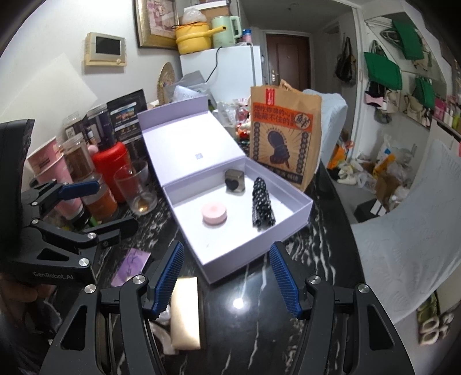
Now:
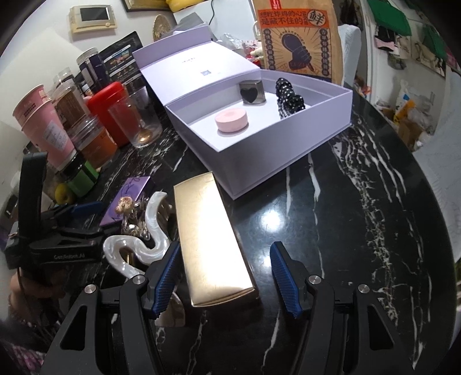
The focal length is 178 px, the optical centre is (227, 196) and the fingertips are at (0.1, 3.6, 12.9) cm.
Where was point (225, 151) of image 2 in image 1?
[206, 264]
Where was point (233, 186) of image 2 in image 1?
[210, 278]
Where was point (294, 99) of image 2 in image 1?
[263, 208]
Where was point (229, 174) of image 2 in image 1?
[208, 273]
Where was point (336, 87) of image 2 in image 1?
[301, 195]
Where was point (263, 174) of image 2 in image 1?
[230, 270]
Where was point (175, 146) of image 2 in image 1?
[168, 224]
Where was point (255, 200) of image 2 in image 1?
[223, 285]
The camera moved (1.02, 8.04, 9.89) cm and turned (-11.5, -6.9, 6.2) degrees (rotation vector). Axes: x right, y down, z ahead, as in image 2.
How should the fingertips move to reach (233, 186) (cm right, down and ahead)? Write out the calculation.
In image 1: (210, 278)
Lens distortion: too large to triangulate
Depth ≈ 16.8 cm
Right of the camera = (x - centre x) · depth / focal length = (233 - 227) · 16.8 / 178 = 0.6 cm
Down from the camera = (y - centre y) · depth / focal length = (186 - 196) · 16.8 / 178 = -0.9 cm
From the fingertips = (right, down, depth) - fingertips = (0.6, -0.9, 16.8) - (0.1, 3.6, 12.9) = (0.5, -4.5, 3.9) cm
Would closing now pinch that exact spot? no
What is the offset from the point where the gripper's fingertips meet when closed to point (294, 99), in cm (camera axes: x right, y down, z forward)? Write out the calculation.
In image 1: (263, 208)
Lens distortion: too large to triangulate
Depth ≈ 20.0 cm
Right of the camera ≈ 9.1 cm
Down from the camera ≈ -13.1 cm
From the fingertips = (right, down, depth) - fingertips = (9.1, -13.1, 20.0) - (0.1, 3.6, 12.9) = (9.0, -16.7, 7.1) cm
Would closing now pinch that exact spot? no
